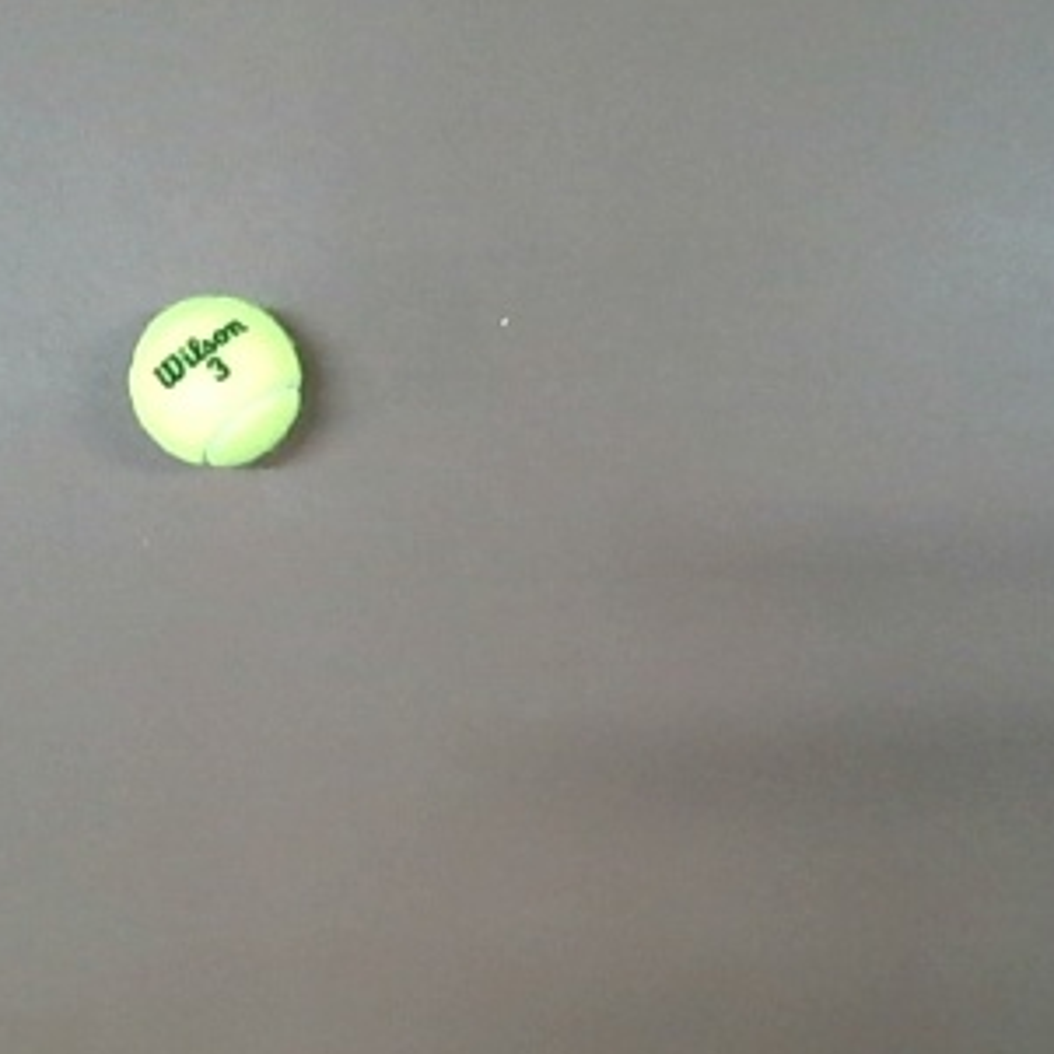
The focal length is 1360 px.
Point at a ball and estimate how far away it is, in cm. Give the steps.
Position in the image: (215, 379)
Opposite edges: (131, 381), (299, 381)
Size in the image = 299 - 131 = 168 px
Actual size: about 6.6 cm
Depth = focal length * actual size / size in the image = 1360 * 6.6 / 168 = 53.4 cm
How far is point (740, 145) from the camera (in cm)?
56.8
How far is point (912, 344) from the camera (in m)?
0.582
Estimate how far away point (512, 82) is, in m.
0.564
